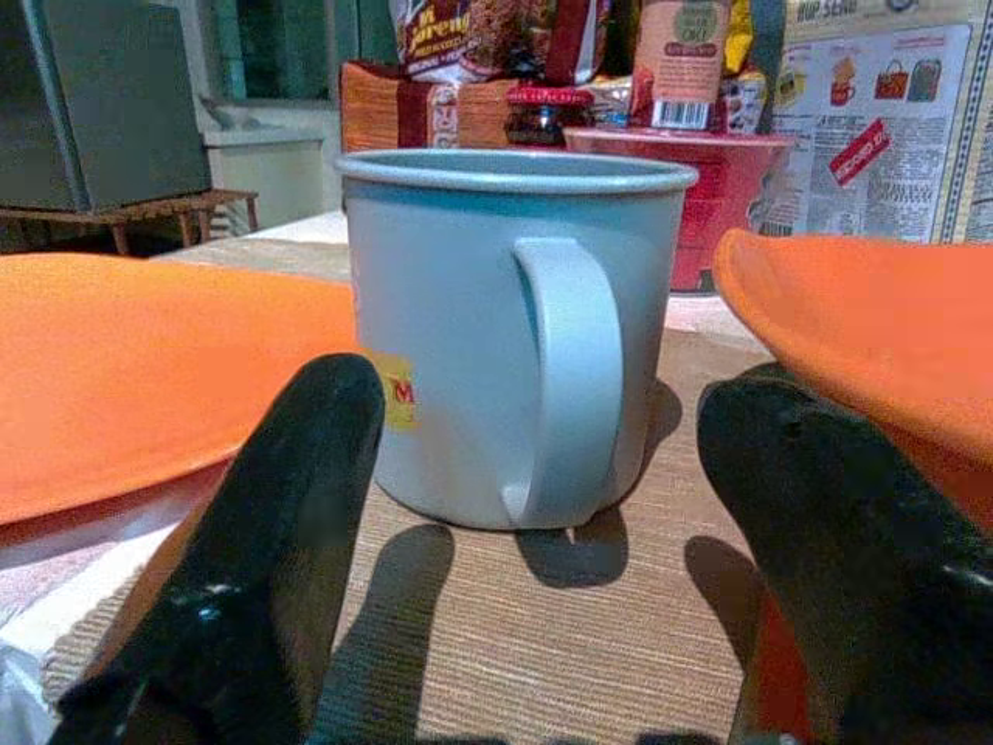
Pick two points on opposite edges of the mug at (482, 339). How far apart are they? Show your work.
Actual size: about 6.8 cm
Opposite edges: (360, 339), (661, 339)
Size in the image = 661 - 360 = 301 px
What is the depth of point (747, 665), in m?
0.110
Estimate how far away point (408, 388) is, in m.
0.133
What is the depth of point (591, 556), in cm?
13.5
